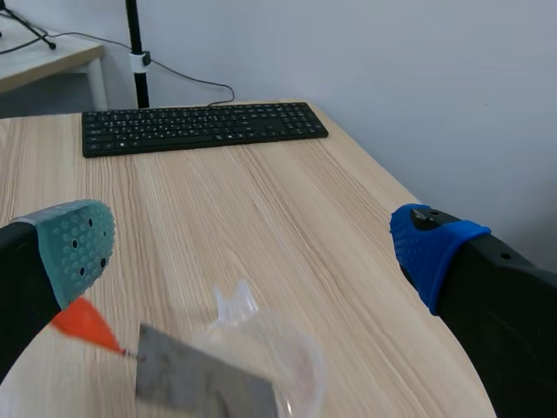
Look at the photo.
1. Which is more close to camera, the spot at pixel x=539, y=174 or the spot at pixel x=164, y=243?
That's the spot at pixel x=164, y=243.
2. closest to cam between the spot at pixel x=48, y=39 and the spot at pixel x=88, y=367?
I'd say the spot at pixel x=88, y=367.
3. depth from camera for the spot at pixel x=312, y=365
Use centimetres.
About 31.4 cm.
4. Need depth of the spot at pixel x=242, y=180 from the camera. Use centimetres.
Roughly 50.6 cm from the viewpoint.
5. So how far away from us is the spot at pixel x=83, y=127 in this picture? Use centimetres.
I'd estimate 52.2 cm.
